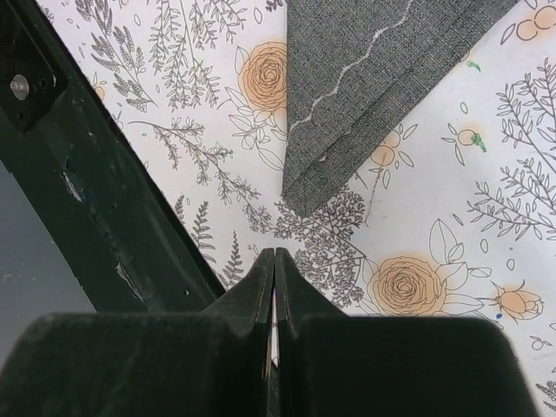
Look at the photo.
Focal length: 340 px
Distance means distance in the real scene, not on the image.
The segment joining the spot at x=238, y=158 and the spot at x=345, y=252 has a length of 9 centimeters.
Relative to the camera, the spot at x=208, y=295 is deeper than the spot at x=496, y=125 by 9 centimeters.
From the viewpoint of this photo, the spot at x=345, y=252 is 21 centimeters away.
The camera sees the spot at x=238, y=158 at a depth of 22 centimeters.
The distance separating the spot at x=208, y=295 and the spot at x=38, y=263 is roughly 19 centimeters.
